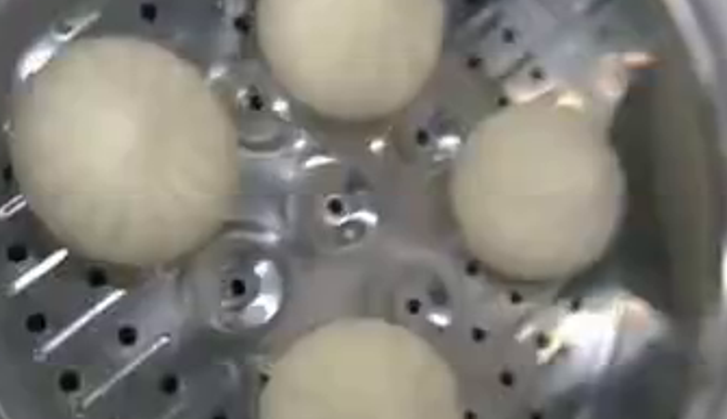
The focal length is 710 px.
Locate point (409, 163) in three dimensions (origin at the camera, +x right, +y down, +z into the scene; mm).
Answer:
(19, -18, 294)

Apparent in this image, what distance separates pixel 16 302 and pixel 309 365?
103 millimetres

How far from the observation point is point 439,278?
0.286 metres

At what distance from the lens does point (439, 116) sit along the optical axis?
0.301 m

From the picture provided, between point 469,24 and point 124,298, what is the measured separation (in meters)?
0.180

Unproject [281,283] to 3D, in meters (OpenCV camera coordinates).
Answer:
(-0.031, 0.028, 0.270)

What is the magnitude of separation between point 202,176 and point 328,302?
69mm

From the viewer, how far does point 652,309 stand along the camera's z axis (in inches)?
11.25

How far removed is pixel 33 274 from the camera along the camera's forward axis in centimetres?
24.8

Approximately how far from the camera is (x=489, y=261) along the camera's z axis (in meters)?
0.281

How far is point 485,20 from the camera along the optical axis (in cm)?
31.0

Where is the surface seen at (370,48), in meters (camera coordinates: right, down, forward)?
(0.003, -0.057, 0.262)

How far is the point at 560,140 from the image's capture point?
27.2 cm

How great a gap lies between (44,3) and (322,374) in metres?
0.162

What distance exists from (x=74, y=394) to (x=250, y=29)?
15.2cm

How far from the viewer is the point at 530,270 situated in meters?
0.276

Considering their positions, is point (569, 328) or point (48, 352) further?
point (569, 328)

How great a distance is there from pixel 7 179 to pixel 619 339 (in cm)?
24.1

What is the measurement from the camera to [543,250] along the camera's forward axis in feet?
0.886

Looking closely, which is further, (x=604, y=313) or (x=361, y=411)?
(x=604, y=313)
